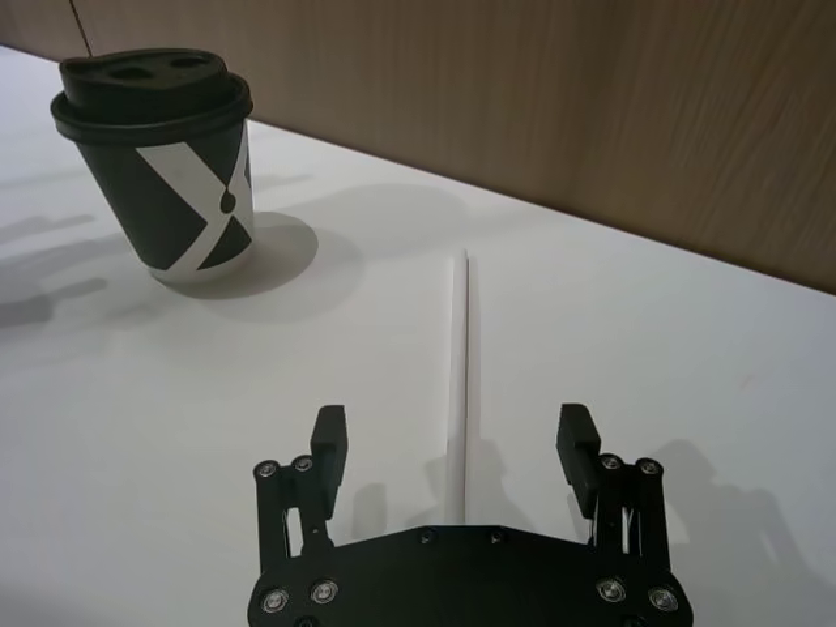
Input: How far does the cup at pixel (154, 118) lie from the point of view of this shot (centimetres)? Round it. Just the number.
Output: 22
